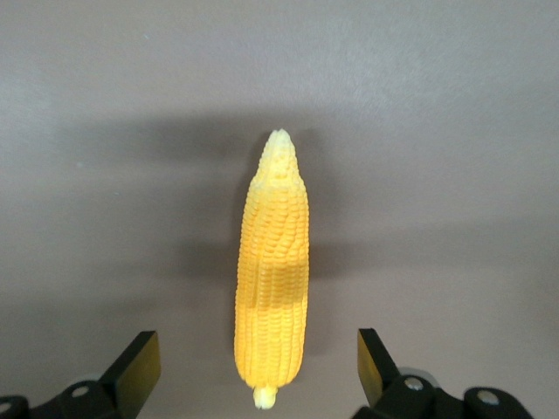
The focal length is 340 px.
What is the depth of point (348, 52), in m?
0.210
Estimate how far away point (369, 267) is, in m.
0.254
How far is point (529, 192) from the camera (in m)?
0.233
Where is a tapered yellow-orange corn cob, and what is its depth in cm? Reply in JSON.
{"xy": [272, 272], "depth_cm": 21.3}
